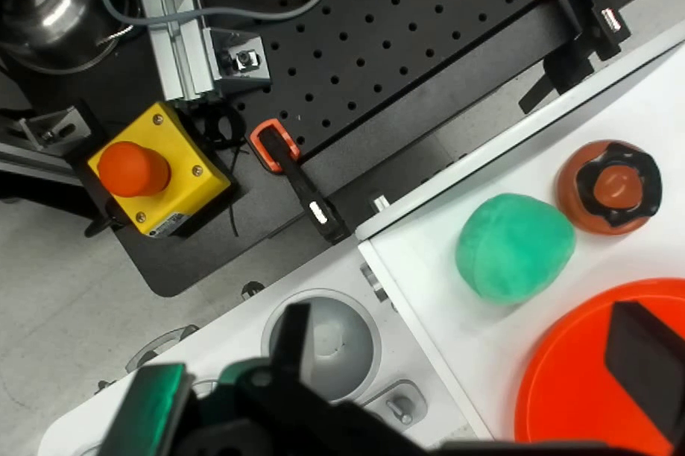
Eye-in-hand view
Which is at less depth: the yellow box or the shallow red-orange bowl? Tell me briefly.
The shallow red-orange bowl is closer.
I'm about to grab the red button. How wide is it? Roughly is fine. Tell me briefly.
About 0.04 m across.
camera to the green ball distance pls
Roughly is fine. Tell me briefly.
It's roughly 0.30 m from the lens.
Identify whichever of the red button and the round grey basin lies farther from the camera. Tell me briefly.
The round grey basin, I'd say.
